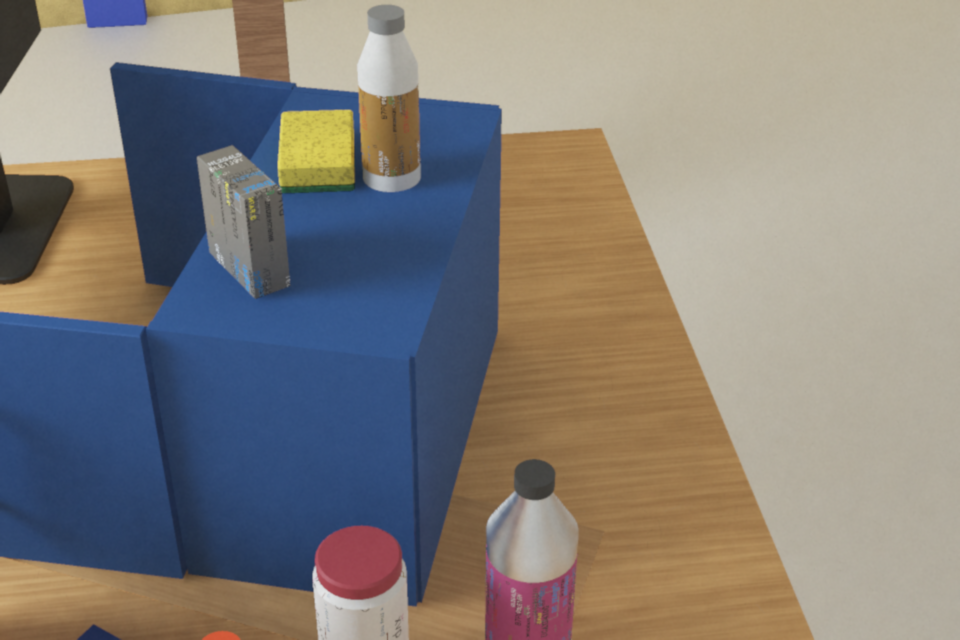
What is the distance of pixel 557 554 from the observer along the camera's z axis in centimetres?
103.0

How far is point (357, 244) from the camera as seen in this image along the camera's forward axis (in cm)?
113.1

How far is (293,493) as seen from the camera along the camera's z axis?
1115mm

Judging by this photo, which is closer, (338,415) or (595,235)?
(338,415)

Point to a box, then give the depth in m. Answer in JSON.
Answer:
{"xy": [244, 221], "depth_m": 1.031}

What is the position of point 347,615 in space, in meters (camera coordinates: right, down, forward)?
(-0.096, 0.213, 1.009)

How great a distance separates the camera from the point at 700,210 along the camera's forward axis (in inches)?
124.11

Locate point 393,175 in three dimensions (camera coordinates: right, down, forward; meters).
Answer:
(-0.073, -0.123, 1.186)

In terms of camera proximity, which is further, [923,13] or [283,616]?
[923,13]

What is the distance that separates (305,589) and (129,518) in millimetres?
158

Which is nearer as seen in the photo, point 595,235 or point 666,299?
point 666,299

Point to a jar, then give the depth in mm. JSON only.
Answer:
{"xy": [360, 586], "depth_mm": 996}

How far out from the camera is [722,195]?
10.511ft

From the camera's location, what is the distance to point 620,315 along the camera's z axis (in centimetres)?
149.9

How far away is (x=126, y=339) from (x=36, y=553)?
0.273m

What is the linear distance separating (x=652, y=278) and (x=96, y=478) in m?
0.679

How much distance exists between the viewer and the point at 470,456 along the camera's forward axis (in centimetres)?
132.0

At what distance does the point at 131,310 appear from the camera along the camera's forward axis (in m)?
1.500

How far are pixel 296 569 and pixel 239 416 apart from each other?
0.167 meters
